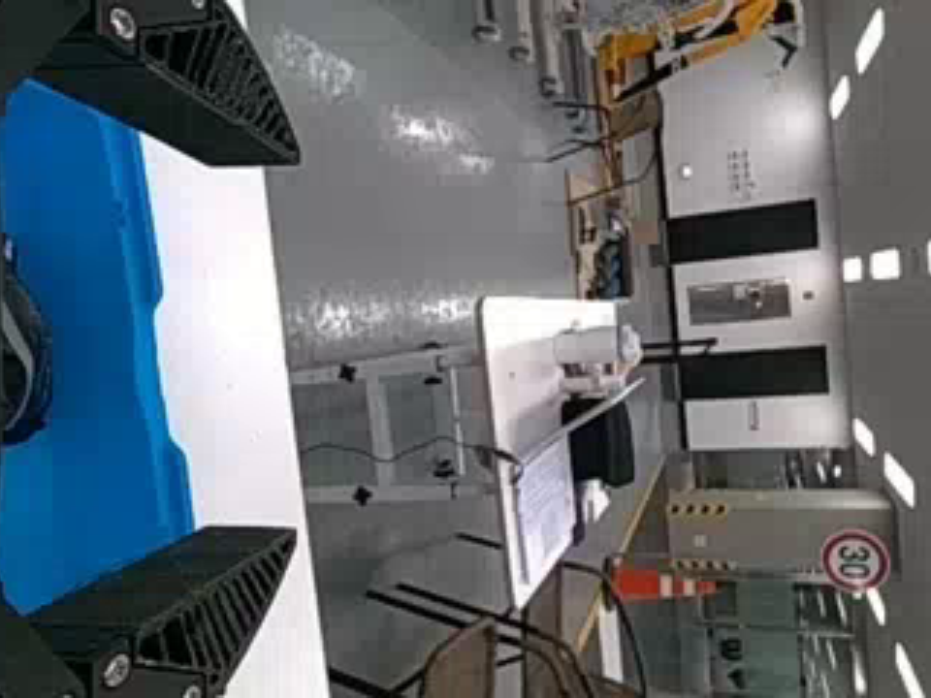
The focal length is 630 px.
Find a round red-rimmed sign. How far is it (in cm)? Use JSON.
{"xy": [853, 551], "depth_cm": 444.2}
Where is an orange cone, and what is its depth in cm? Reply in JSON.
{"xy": [644, 586], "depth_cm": 471.0}
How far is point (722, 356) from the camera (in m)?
9.196
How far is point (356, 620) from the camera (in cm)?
185.1
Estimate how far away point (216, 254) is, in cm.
48.7
